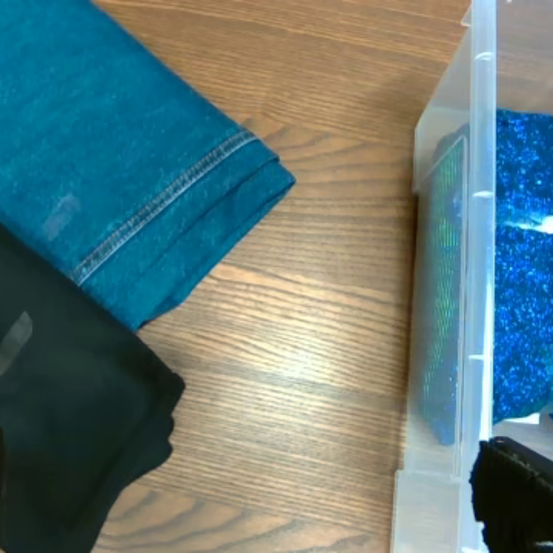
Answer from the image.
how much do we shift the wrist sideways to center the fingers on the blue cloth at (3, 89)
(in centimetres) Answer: left 15.9 centimeters
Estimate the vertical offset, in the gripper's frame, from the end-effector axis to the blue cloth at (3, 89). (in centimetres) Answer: up 3.9 centimeters
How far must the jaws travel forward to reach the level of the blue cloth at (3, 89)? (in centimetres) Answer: 27.9 centimeters
